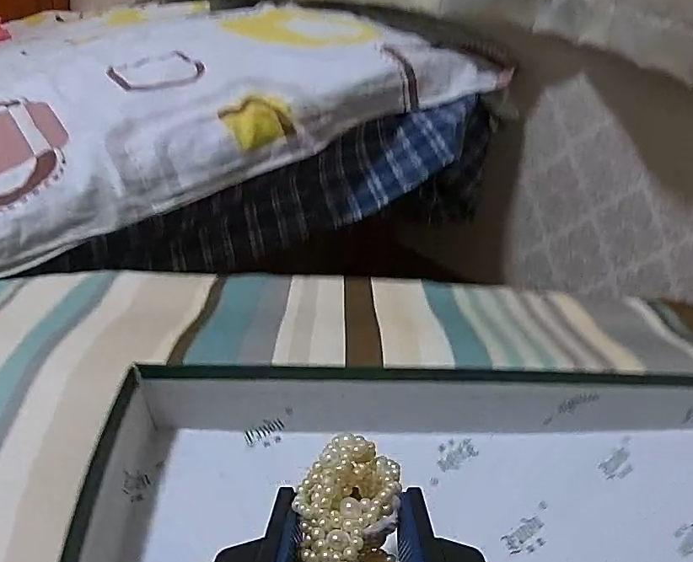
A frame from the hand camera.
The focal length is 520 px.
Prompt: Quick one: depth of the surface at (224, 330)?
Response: approx. 26.0 cm

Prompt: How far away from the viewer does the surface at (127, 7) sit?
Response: approx. 131.3 cm

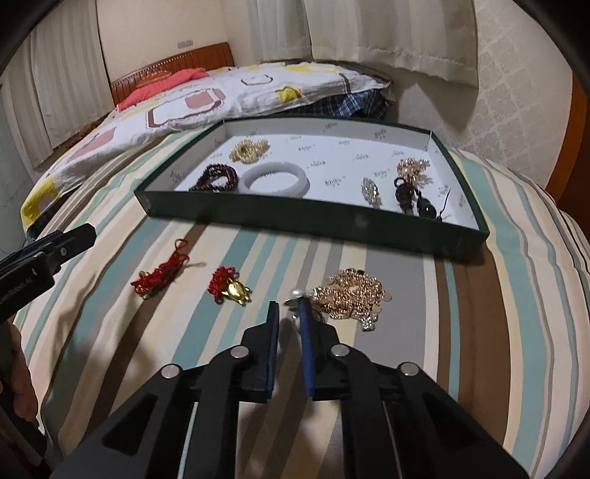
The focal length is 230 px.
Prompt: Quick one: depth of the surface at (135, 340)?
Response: approx. 12.7 cm

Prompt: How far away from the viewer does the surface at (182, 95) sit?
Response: approx. 60.9 cm

